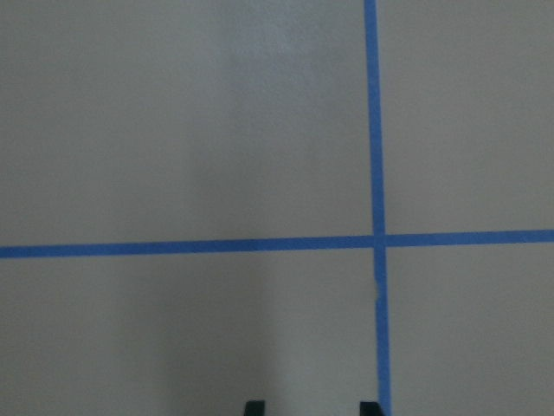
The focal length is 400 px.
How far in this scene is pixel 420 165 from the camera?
0.324 metres

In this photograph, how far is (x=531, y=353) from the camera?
312mm

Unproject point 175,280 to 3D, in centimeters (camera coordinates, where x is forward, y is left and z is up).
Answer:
(32.2, 8.3, -5.9)

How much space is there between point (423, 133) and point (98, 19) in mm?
290

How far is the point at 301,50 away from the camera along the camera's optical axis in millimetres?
335

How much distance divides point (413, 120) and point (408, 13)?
0.090 meters

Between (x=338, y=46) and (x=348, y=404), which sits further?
(x=338, y=46)

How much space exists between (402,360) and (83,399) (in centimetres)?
25.4

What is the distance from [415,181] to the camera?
1.060 feet

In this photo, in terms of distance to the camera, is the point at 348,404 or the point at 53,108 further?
the point at 53,108

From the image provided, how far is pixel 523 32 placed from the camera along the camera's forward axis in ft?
1.081

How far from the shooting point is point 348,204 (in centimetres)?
32.3

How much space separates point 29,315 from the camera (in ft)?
1.053

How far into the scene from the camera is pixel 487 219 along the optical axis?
1.048 feet

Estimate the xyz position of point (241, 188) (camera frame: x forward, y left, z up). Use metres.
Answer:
(0.326, 0.030, 0.015)

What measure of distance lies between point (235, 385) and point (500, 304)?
0.715 feet

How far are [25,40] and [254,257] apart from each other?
270 millimetres

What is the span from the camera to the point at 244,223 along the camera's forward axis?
1.064ft

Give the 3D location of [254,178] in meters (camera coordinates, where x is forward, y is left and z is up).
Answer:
(0.327, 0.019, 0.023)

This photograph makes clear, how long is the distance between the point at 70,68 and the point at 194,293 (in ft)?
0.710
